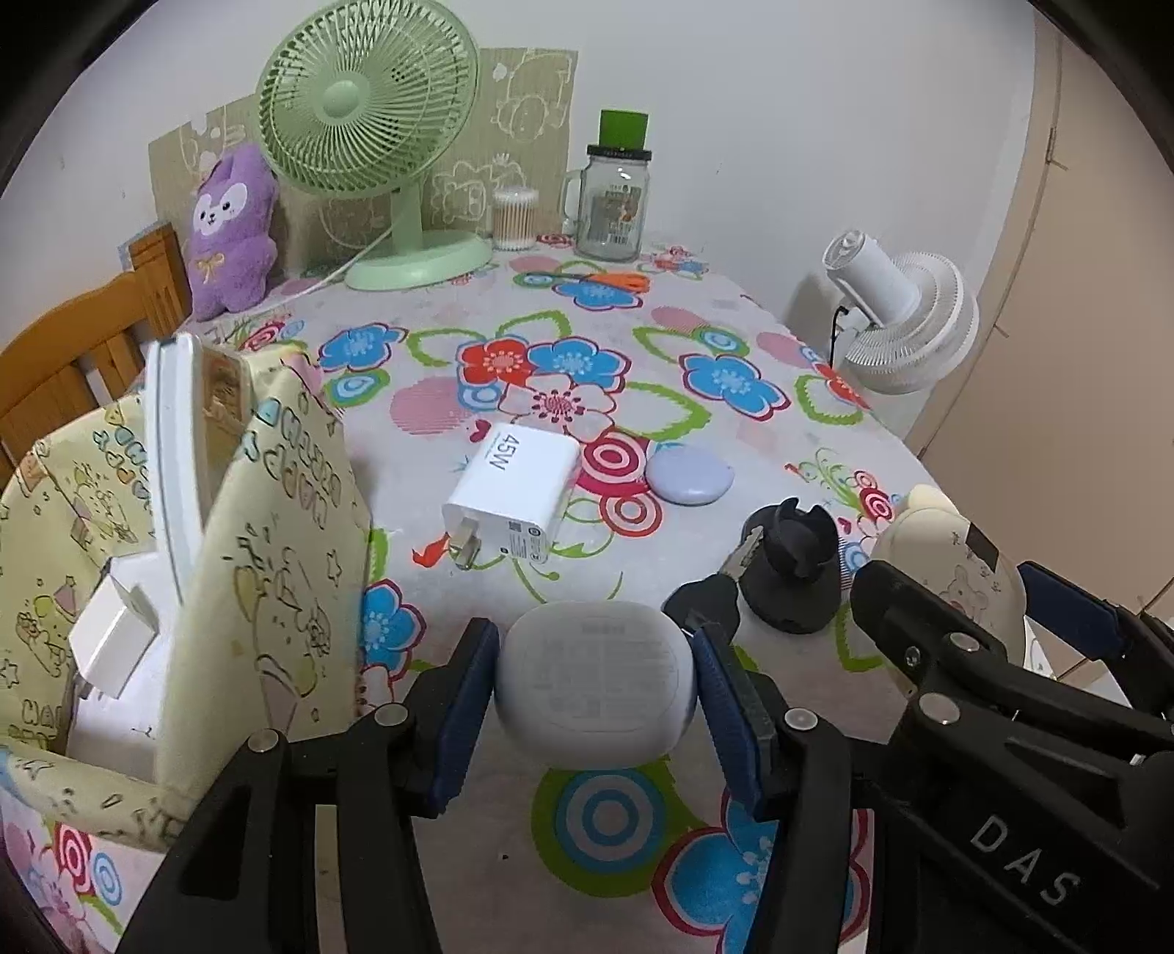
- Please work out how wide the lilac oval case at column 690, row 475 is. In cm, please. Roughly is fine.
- 5 centimetres wide.
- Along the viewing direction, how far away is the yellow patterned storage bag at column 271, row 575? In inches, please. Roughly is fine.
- Estimated at 4 inches.
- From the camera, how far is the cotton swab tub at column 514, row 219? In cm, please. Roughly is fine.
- Close to 45 centimetres.
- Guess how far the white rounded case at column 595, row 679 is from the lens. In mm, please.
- It's about 102 millimetres away.
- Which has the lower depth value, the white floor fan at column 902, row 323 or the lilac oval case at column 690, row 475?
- It looks like the lilac oval case is nearer.
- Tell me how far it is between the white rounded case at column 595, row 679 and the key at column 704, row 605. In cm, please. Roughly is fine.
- About 9 centimetres.
